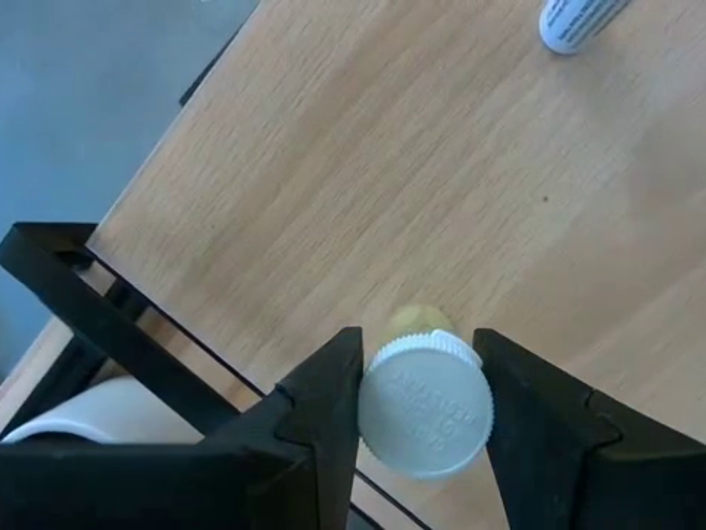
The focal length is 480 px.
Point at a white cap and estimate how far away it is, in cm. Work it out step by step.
Pixel: (427, 402)
Edges: (426, 333), (426, 477)
Size in pixels = 477 - 333 = 144 px
Physical size ~ 2.7 cm
Distance from the camera = focal length * physical size / size in pixels = 480 * 2.7 / 144 = 9.0 cm
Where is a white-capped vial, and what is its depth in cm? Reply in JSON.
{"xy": [580, 24], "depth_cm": 12.0}
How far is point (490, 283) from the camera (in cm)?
14.6
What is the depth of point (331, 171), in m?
0.146
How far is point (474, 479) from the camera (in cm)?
15.3
